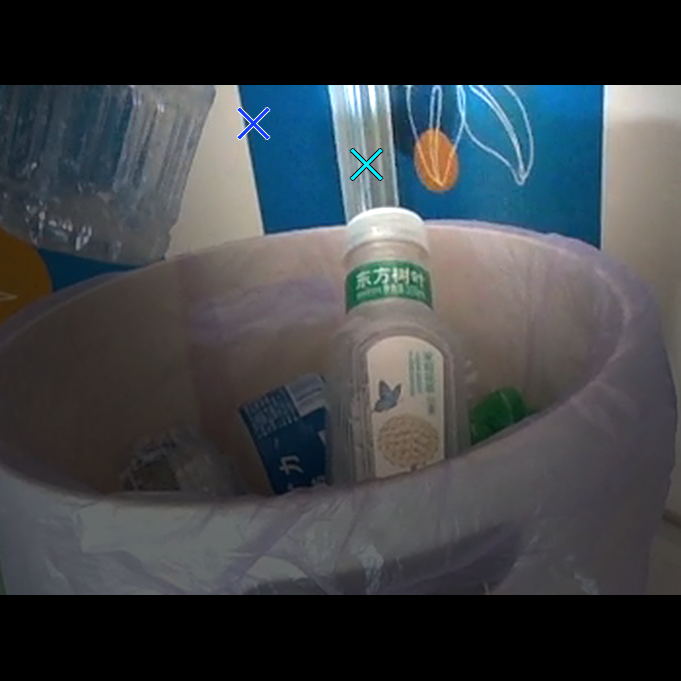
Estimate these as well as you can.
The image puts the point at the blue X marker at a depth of 72.7 centimeters.
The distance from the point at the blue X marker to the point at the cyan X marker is 12.5 centimeters.
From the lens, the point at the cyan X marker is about 78.4 centimeters away.
